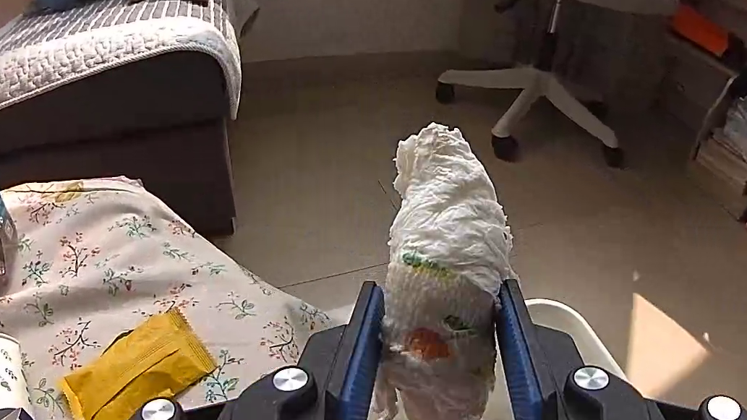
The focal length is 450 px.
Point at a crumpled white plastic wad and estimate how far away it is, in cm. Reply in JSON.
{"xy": [448, 215], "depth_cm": 11.0}
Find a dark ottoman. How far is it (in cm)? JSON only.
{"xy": [87, 84], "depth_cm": 45.1}
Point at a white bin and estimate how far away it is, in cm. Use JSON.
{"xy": [565, 310], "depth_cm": 37.8}
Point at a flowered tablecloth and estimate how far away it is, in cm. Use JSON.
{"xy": [159, 243], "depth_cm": 38.9}
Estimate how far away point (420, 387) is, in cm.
10.3
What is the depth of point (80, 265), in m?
0.318
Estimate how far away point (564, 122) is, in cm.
129.8
